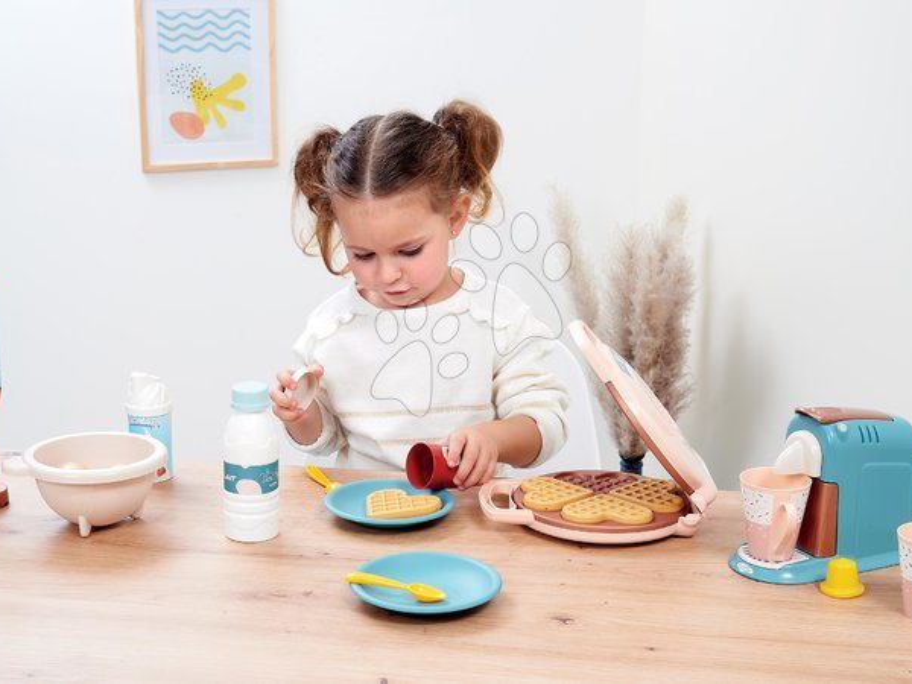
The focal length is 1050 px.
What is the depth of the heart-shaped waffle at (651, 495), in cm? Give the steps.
Opposite edges: (606, 492), (684, 508)
True size: about 9.8 cm
Apparent size = sqrt((684 - 606)^2 + (508 - 492)^2) = 80 px
Depth = focal length * true size / apparent size = 1050 * 9.8 / 80 = 128.6 cm
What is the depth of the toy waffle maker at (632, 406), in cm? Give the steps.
Opposite edges: (589, 328), (486, 518)
True size: about 25.6 cm
Apparent size = sqrt((589 - 486)^2 + (518 - 328)^2) = 216 px
Depth = focal length * true size / apparent size = 1050 * 25.6 / 216 = 124.4 cm
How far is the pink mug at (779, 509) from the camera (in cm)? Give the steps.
Opposite edges: (770, 466), (770, 562)
True size: about 10.3 cm
Apparent size = 562 - 466 = 96 px
Depth = focal length * true size / apparent size = 1050 * 10.3 / 96 = 112.7 cm
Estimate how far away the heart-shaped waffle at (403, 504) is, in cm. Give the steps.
Opposite edges: (365, 504), (442, 504)
True size: about 9.3 cm
Apparent size = 442 - 365 = 77 px
Depth = focal length * true size / apparent size = 1050 * 9.3 / 77 = 126.8 cm
